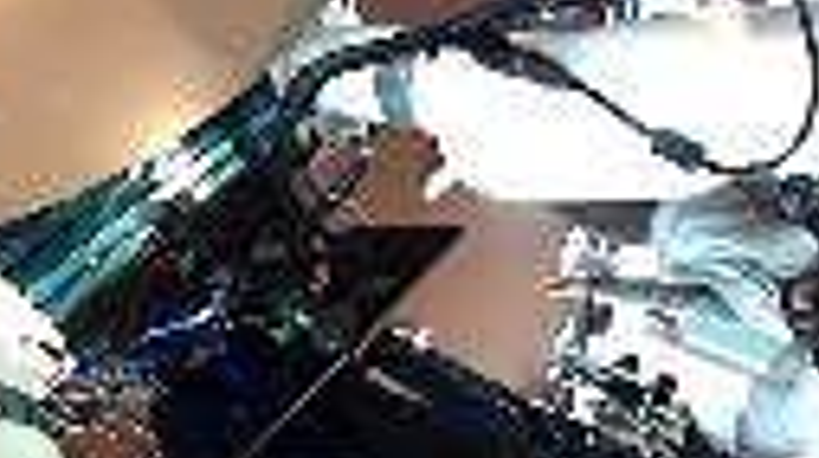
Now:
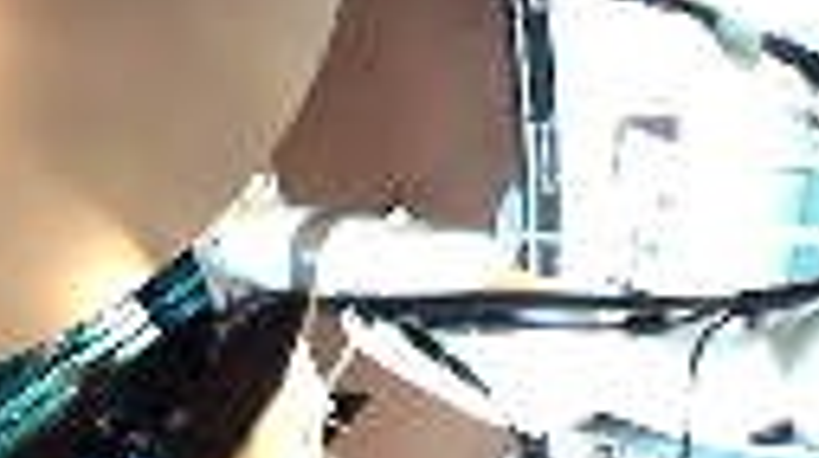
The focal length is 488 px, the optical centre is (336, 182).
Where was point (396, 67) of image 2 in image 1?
out of view
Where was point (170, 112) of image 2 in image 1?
out of view
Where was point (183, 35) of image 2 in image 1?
out of view
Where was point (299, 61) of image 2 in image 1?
out of view
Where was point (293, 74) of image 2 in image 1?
out of view
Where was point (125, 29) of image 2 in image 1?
out of view
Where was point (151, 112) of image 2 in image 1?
out of view
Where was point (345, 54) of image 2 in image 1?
out of view
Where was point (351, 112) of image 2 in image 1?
out of view
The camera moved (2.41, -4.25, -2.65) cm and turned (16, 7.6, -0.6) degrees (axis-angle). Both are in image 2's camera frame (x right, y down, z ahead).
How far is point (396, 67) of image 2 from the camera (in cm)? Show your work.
In image 1: out of view, so can't triangulate
Depth by eye ≈ 205.3 cm
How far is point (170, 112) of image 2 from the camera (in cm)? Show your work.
In image 1: out of view, so can't triangulate
Depth by eye ≈ 40.7 cm
